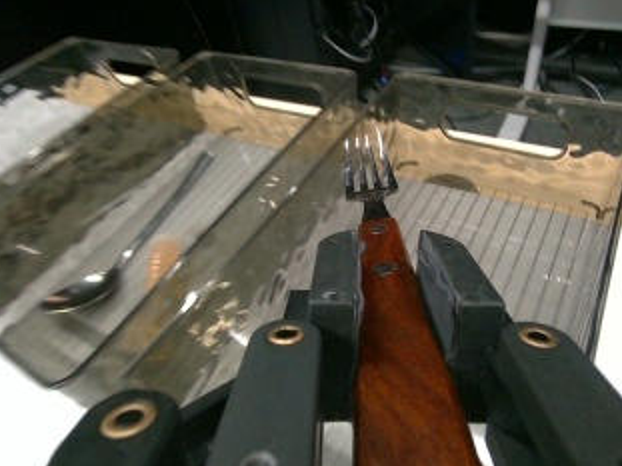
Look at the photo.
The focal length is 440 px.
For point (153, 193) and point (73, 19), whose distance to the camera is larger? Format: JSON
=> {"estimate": "point (73, 19)"}
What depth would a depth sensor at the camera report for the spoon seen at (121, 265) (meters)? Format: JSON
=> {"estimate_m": 0.327}
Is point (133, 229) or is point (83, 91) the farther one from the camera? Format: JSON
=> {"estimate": "point (83, 91)"}
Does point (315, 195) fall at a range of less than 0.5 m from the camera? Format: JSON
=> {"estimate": true}
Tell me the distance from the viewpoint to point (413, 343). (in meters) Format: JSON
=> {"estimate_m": 0.081}
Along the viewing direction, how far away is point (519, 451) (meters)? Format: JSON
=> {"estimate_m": 0.063}
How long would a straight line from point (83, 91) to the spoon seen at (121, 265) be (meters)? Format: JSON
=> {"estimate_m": 0.255}
